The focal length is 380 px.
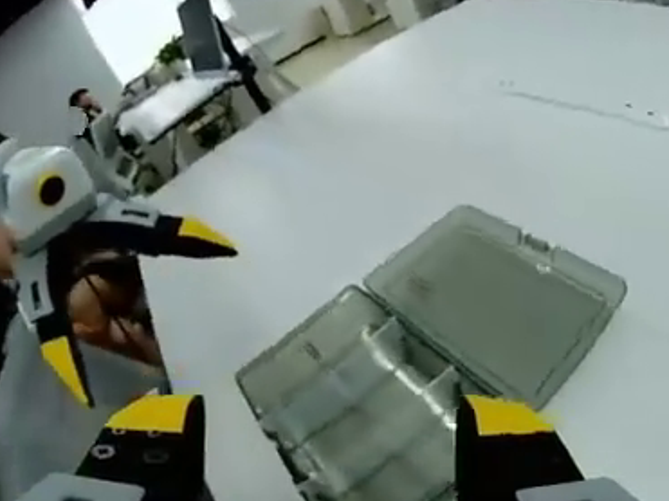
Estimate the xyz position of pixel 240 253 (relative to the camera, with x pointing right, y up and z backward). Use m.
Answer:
(-0.116, -0.004, -0.464)

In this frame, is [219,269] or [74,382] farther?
[219,269]

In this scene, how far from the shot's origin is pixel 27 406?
21.3cm

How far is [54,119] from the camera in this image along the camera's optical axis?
3.60 m

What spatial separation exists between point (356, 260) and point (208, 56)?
30.35 inches

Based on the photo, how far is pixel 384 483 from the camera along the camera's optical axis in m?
0.21

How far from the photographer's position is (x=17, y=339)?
246 millimetres

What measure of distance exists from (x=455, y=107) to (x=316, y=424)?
18.10 inches

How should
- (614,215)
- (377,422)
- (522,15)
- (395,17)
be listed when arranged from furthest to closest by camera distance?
(395,17) → (522,15) → (614,215) → (377,422)

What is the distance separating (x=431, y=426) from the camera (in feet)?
0.75

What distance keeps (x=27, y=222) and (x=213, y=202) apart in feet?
1.33

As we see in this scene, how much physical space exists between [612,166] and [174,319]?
51.4 centimetres

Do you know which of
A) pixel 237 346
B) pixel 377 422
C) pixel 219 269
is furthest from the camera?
pixel 219 269

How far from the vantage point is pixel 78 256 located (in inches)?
10.25

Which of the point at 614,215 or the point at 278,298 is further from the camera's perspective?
the point at 278,298

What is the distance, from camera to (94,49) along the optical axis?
11.478ft

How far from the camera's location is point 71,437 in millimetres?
226

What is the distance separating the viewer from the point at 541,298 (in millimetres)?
237

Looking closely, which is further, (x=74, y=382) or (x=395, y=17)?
(x=395, y=17)

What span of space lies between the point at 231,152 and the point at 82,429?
605 mm

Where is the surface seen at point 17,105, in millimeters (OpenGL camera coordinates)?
(-3990, 1751, -3281)

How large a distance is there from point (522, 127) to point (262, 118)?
582 millimetres

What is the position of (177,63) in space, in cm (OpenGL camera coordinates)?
(-130.1, 152.9, -269.1)
